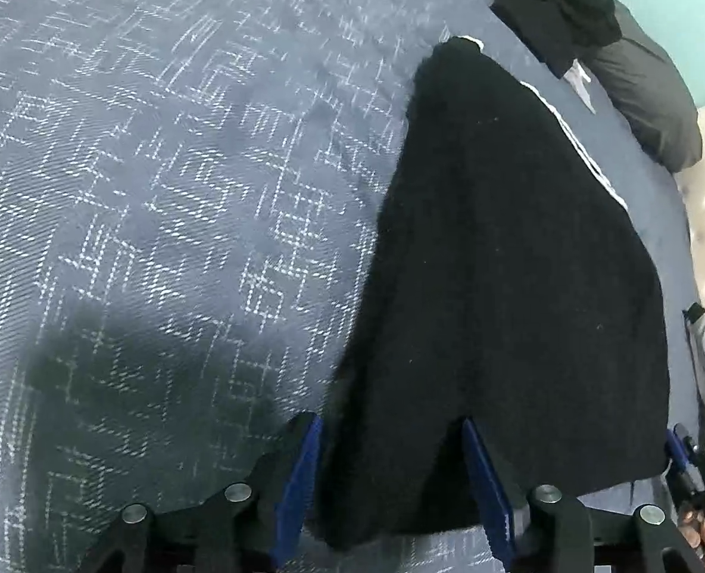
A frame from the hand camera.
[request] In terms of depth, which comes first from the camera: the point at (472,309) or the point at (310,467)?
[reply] The point at (310,467), by the look of it.
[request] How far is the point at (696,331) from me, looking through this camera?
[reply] Its depth is about 542 mm.
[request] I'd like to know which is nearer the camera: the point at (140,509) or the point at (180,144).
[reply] Looks like the point at (140,509).
